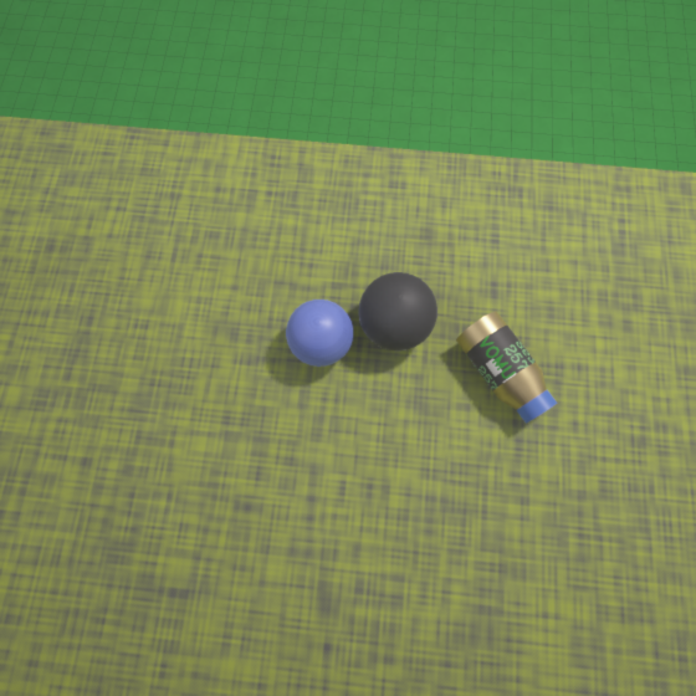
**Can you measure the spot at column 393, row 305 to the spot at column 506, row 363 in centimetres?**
10.4

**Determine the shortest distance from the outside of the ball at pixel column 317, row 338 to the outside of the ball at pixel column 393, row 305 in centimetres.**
0.7

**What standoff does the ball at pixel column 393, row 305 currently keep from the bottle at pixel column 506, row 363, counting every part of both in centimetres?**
2.2

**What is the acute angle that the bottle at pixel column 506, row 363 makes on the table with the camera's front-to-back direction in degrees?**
31

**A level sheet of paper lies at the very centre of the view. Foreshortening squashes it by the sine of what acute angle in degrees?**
73

